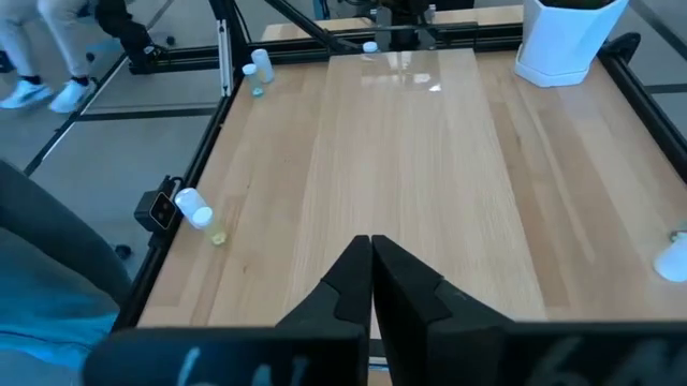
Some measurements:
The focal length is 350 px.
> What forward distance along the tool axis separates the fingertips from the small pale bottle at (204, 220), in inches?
12.4 in
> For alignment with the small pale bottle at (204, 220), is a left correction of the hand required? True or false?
true
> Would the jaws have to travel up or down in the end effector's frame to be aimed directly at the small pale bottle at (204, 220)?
down
